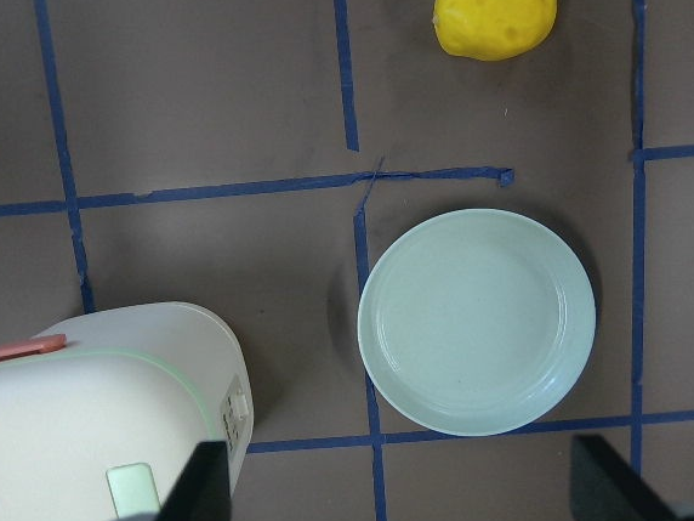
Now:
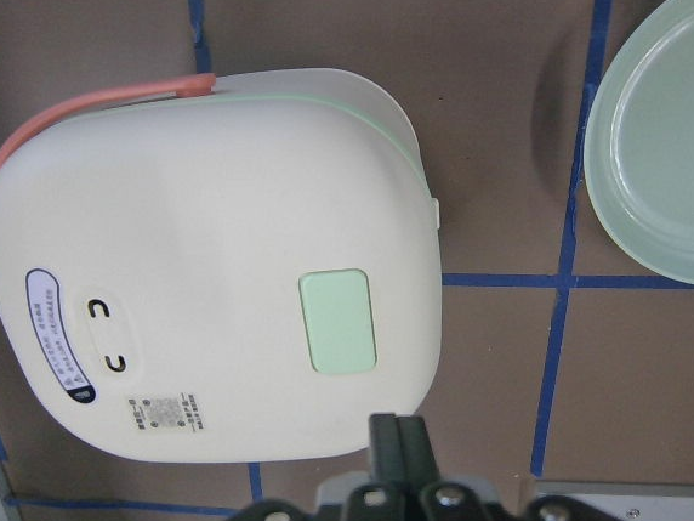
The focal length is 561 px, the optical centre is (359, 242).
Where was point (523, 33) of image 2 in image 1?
[311, 266]
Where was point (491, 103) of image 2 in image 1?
[298, 313]
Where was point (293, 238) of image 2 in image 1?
[100, 446]
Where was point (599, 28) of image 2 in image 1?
[362, 260]
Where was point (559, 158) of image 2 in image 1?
[353, 347]
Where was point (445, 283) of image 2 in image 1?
[285, 449]
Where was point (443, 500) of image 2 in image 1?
on the gripper
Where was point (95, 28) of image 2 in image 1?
[8, 279]
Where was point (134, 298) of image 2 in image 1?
[0, 493]
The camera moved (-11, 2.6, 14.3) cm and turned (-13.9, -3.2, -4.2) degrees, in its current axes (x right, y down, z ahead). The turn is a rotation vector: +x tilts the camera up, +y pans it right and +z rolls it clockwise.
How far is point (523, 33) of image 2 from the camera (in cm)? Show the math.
Same point in image 1: (311, 266)
Lens distortion: small
Without the rotation = (311, 266) rotated by (13.9, 3.2, 4.2) degrees = (345, 126)
Disparity in x = 345 - 523 = -178 px
Pixels from centre = 345 - 359 = -14 px
Depth = (focal length × move right - pixels from centre × move ahead) / disparity = (561 × (-11) - (-14) × 14.3) / (-178) = (-6171 - (-200.2)) / (-178) = -5970.8 / (-178) = 33.5 cm
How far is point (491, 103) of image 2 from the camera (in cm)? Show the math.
Same point in image 1: (298, 313)
Lens distortion: small
Without the rotation = (298, 313) rotated by (13.9, 3.2, 4.2) degrees = (330, 173)
Disparity in x = 330 - 491 = -161 px
Pixels from centre = 330 - 359 = -29 px
Depth = (focal length × move right - pixels from centre × move ahead) / disparity = (561 × (-11) - (-29) × 14.3) / (-161) = (-6171 - (-414.7)) / (-161) = -5756.3 / (-161) = 35.8 cm
